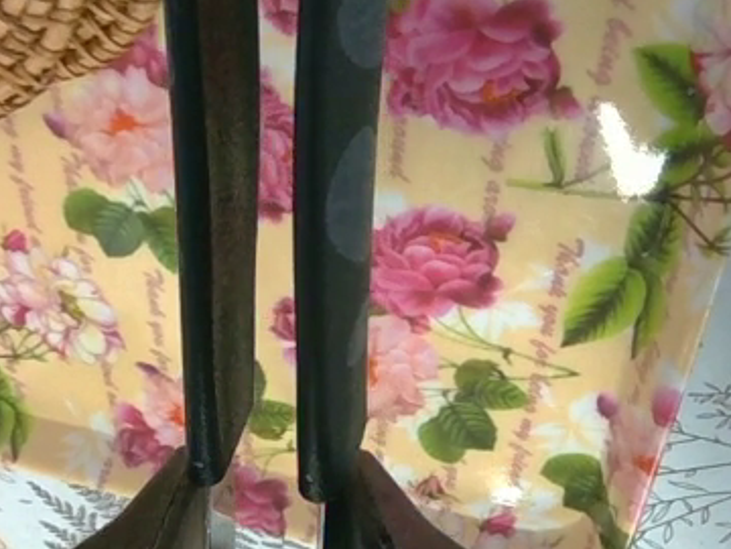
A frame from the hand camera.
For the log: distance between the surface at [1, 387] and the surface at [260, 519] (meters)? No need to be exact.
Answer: Close to 0.09 m.
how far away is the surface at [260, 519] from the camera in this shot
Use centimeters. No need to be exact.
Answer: 26 cm, roughly.
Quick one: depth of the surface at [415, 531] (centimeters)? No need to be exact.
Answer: The surface at [415, 531] sits about 10 cm away.
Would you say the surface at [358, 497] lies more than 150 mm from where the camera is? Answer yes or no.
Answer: No.
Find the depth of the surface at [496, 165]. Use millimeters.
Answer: Roughly 186 mm from the viewpoint.
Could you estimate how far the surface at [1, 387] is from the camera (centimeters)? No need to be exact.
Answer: The camera is 27 cm from the surface at [1, 387].
